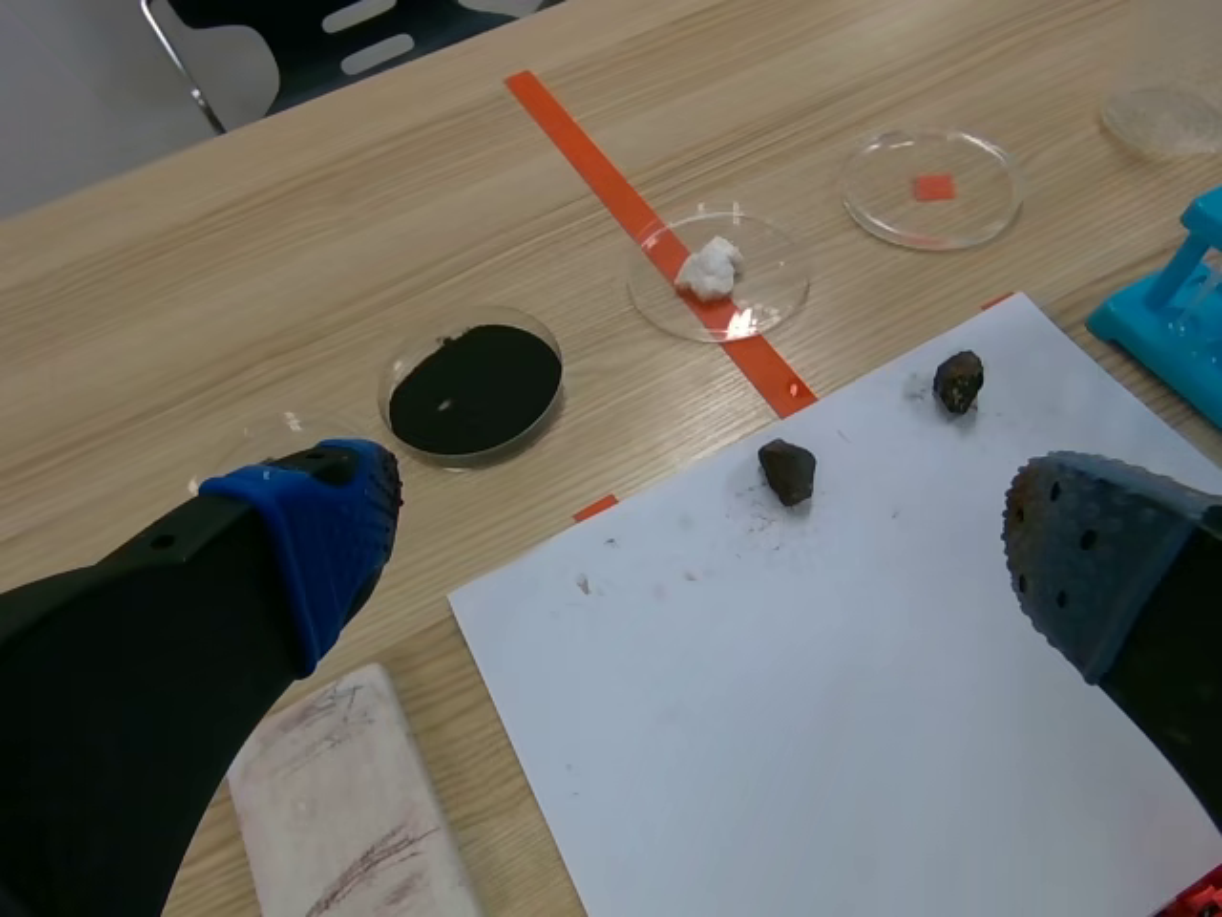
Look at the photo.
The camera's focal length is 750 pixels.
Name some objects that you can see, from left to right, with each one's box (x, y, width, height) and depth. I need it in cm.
clear petri dish: [187, 411, 178, 84]; 35.8 cm
clear petri dish: [378, 308, 185, 162]; 35.5 cm
white paper sheet: [451, 296, 771, 621]; 27.5 cm
red object: [506, 71, 311, 347]; 35.3 cm
clear petri dish: [626, 204, 184, 138]; 37.5 cm
white cotton ball: [676, 237, 67, 65]; 36.6 cm
dark rock: [758, 439, 59, 67]; 30.2 cm
clear petri dish: [842, 128, 181, 122]; 40.1 cm
red object: [913, 174, 44, 29]; 40.0 cm
dark rock: [934, 352, 51, 64]; 31.5 cm
clear petri dish: [1102, 86, 120, 71]; 40.8 cm

